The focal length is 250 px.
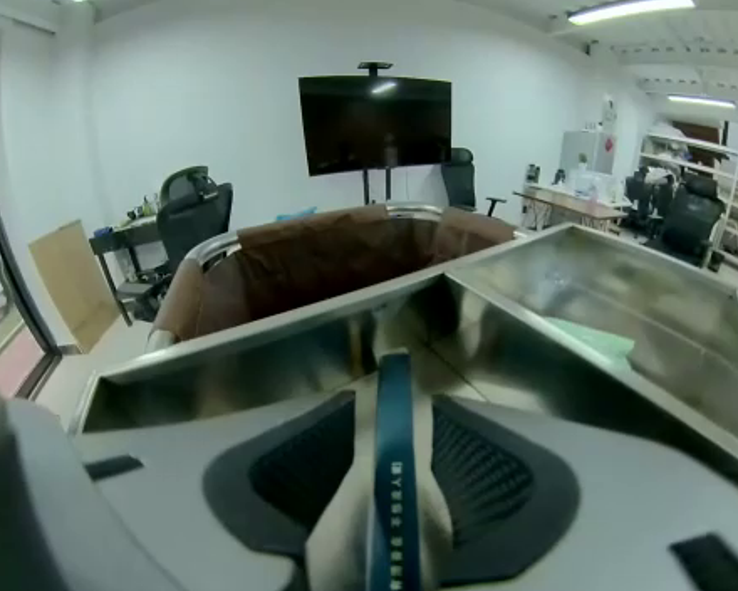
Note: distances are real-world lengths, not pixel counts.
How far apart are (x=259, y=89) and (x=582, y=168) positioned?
3.397 meters

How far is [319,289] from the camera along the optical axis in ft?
1.641

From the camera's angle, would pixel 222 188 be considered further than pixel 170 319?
Yes

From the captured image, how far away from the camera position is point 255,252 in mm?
420

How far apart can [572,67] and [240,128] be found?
4.087 m

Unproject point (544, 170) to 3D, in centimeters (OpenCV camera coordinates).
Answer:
(231.7, -162.8, 266.1)

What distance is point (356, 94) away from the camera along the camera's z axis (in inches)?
63.12

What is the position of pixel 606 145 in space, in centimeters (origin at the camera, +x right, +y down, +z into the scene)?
(300.3, -185.0, 208.7)

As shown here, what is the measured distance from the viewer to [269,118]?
1.893m

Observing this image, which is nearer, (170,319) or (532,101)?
(170,319)

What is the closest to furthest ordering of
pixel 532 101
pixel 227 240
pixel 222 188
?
pixel 227 240 < pixel 222 188 < pixel 532 101

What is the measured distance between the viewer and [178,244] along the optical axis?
1.075 metres

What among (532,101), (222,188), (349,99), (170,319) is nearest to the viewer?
(170,319)

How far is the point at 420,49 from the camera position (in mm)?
1736

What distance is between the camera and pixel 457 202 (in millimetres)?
2505

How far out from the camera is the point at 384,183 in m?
2.448

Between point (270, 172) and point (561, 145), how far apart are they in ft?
11.922

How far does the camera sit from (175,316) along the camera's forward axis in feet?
0.675

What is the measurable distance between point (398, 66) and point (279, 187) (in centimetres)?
162.5

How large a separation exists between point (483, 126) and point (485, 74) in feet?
1.903

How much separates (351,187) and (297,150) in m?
0.623

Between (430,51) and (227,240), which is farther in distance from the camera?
(430,51)

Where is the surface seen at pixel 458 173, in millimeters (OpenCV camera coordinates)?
(929, -1266, 2365)
